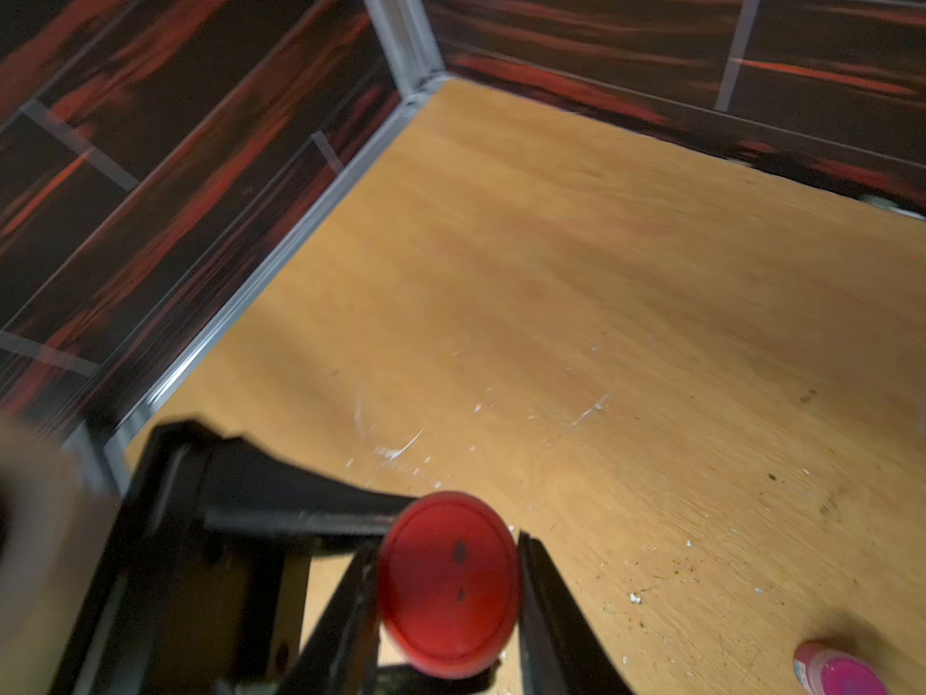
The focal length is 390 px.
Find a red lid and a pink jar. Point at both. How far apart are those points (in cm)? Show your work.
Red lid: at (449, 569), depth ≈ 8.5 cm
Pink jar: at (834, 664), depth ≈ 22.8 cm
Offset in the image plane ≈ 26.4 cm
Depth offset = 22.8 − 8.5 = 14.3 cm
Distance = √(offset in the image plane² + depth offset²) = √(26.4² + 14.3²) = 30.0 cm
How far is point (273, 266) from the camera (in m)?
0.622
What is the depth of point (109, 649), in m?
0.092
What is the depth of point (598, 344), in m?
0.376
